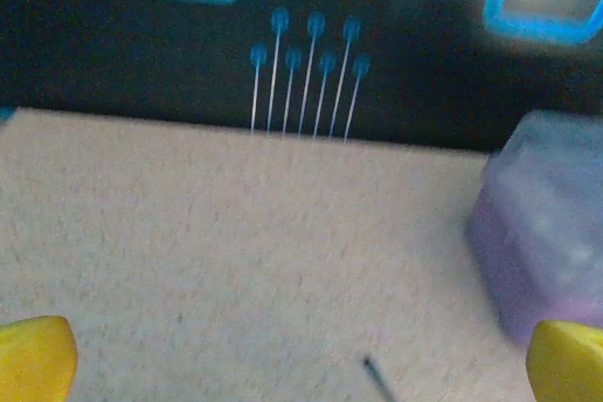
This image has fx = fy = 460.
### Is the case at [580, 236] positioned less than 40 cm from the arm's fingertips? Answer in JSON.
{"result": true}

